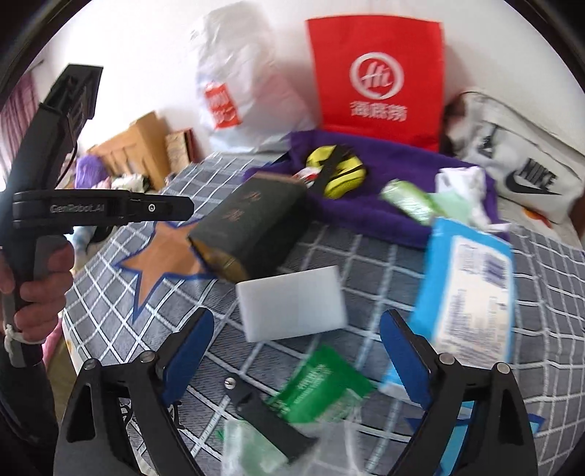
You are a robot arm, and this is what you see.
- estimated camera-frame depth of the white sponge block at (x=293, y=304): 16.9 centimetres
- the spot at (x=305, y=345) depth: 18.1 centimetres
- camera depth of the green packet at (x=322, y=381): 14.8 centimetres
